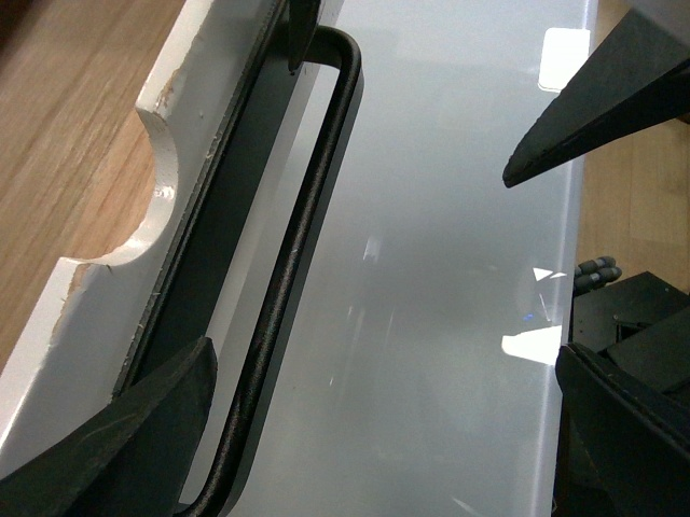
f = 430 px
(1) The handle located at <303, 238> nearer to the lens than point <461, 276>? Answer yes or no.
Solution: Yes.
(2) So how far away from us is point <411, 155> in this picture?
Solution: Approx. 33.2cm.
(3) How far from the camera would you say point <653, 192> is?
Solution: Approx. 111.9cm.
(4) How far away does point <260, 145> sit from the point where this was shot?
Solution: Approx. 14.6cm.
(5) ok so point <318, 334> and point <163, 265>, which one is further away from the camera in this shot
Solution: Point <318, 334>.
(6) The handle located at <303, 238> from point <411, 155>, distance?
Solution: Approx. 22.9cm.
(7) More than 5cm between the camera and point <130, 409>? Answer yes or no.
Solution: Yes.
